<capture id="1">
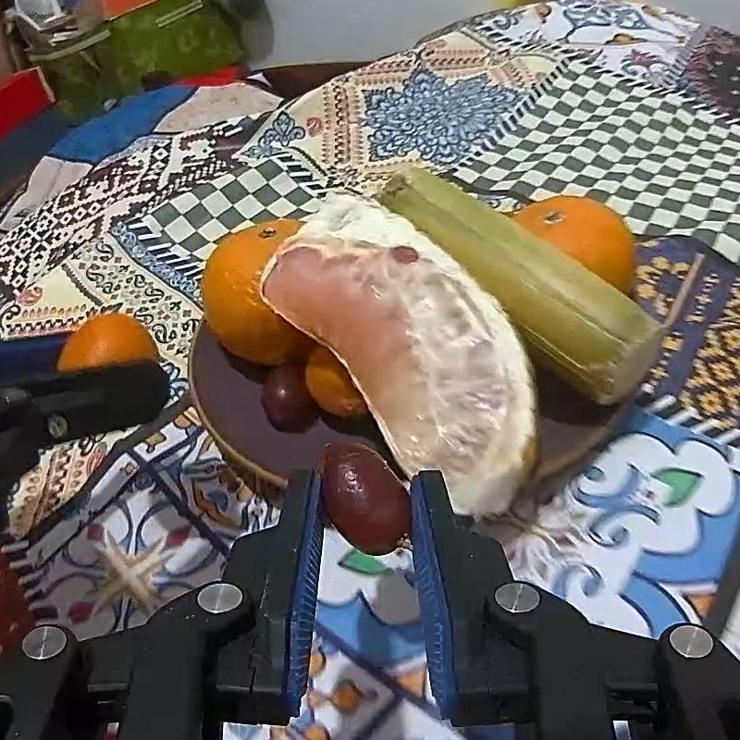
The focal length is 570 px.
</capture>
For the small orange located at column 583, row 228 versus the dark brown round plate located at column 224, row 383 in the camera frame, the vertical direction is up.
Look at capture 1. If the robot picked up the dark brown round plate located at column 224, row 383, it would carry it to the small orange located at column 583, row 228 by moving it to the right in the frame.
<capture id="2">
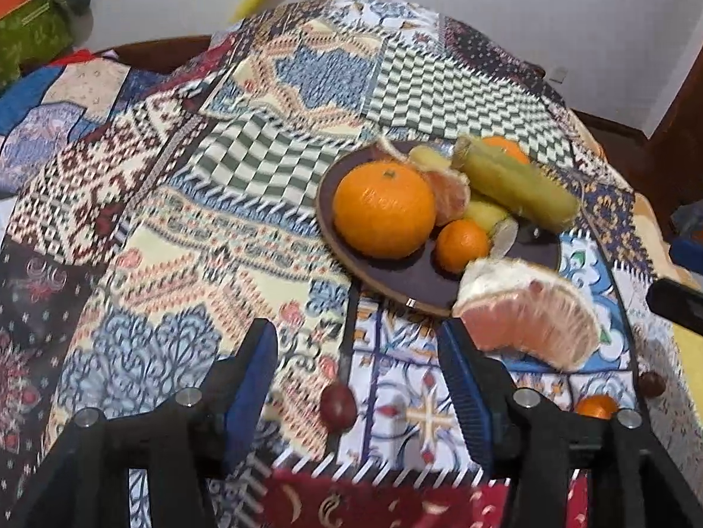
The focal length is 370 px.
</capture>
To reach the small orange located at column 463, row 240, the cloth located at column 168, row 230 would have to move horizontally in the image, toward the right.
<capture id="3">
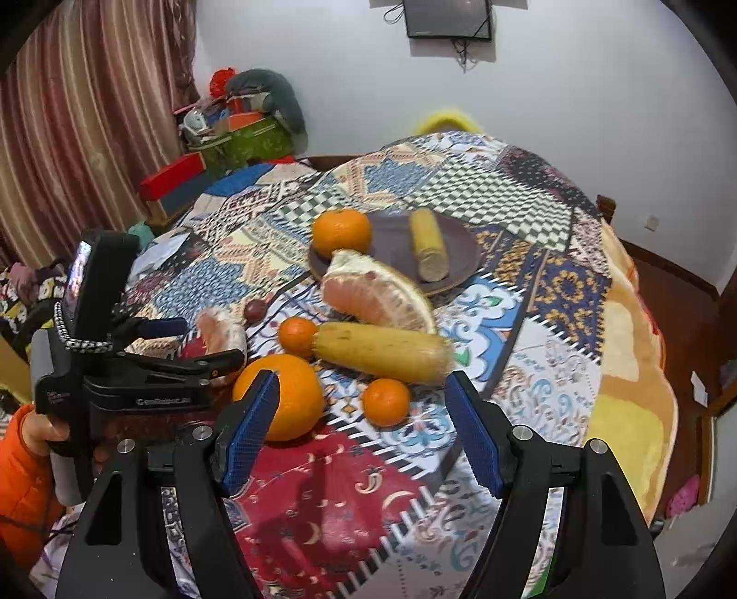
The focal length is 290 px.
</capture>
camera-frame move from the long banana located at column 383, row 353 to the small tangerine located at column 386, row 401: 0.2 centimeters to the right, 3.0 centimeters down and 0.9 centimeters back
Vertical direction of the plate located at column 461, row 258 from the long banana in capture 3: up
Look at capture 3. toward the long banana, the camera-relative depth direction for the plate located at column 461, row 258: closer
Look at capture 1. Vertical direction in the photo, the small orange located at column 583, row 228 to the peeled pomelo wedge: down.
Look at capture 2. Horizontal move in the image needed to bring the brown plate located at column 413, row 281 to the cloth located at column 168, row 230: left.
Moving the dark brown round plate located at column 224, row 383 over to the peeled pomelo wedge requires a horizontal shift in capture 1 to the right.
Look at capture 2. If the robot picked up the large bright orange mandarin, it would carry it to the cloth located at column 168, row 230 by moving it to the left in the frame.
